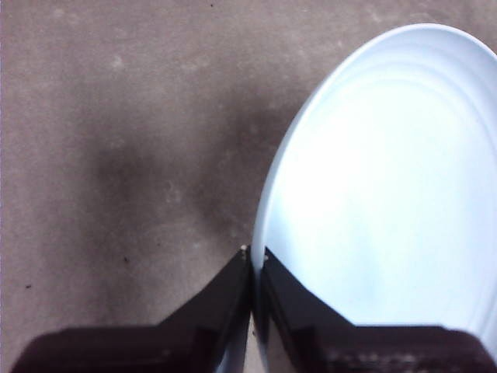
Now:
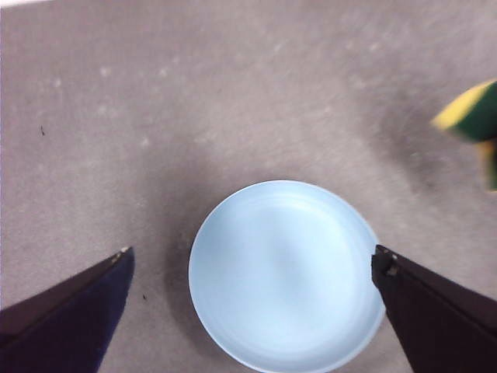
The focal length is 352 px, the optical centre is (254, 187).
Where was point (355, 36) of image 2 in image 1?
out of view
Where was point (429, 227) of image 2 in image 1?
hidden
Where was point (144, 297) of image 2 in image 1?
[126, 259]
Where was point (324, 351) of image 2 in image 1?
hidden
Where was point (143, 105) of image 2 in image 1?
[114, 11]
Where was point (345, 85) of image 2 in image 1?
[359, 15]
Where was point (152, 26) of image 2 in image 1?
out of view
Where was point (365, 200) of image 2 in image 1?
hidden
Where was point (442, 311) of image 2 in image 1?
on the gripper
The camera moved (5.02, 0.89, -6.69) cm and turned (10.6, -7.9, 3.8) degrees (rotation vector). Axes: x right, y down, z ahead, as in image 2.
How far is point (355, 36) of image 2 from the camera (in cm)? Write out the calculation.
In image 1: out of view, so can't triangulate
Depth ≈ 59.4 cm
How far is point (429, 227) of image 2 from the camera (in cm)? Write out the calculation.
In image 1: hidden, so can't triangulate
Depth ≈ 41.8 cm
